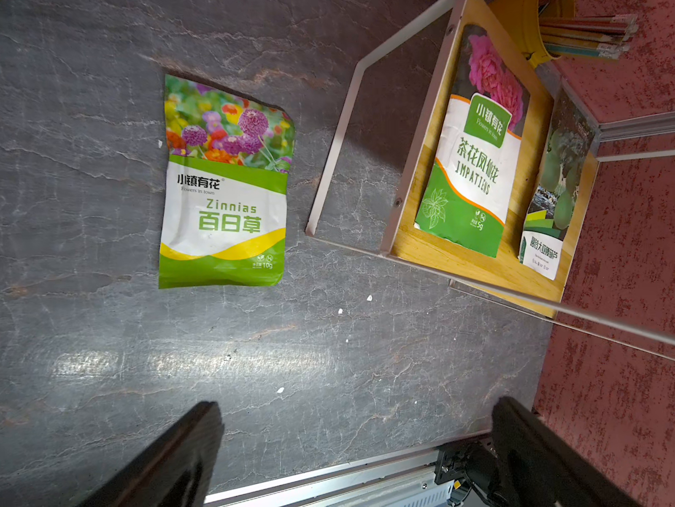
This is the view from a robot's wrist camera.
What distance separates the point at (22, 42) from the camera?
About 22.0 cm
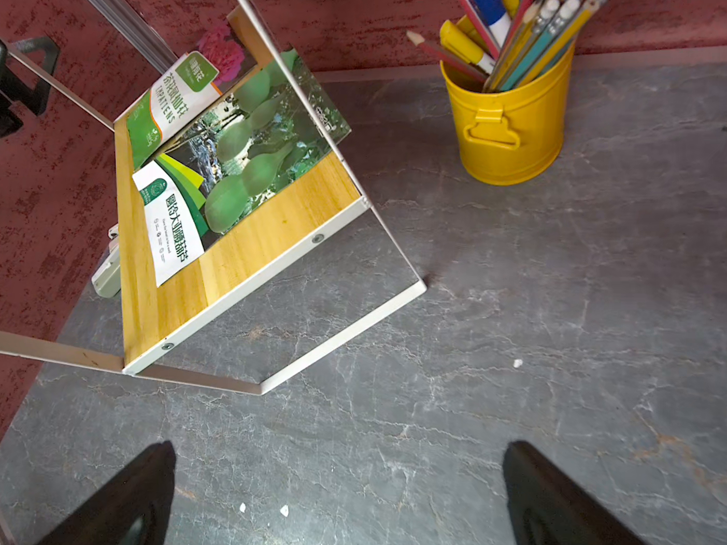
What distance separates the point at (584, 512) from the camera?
About 7.3 cm
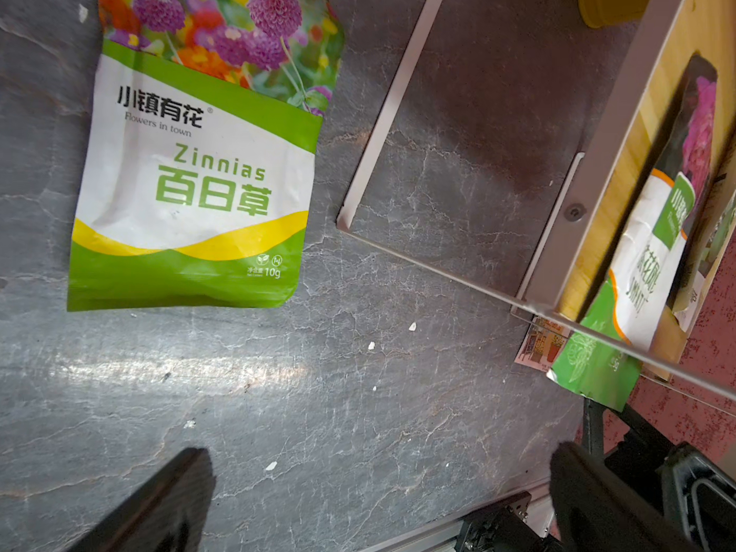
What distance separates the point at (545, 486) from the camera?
About 70.2 cm
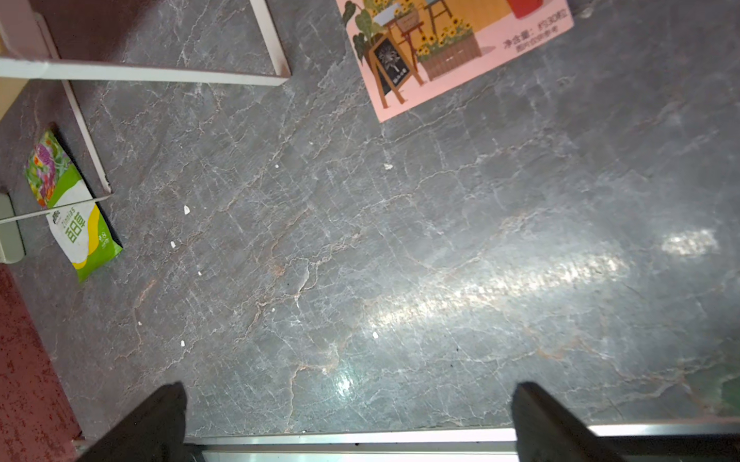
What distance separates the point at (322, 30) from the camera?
About 22.9 cm
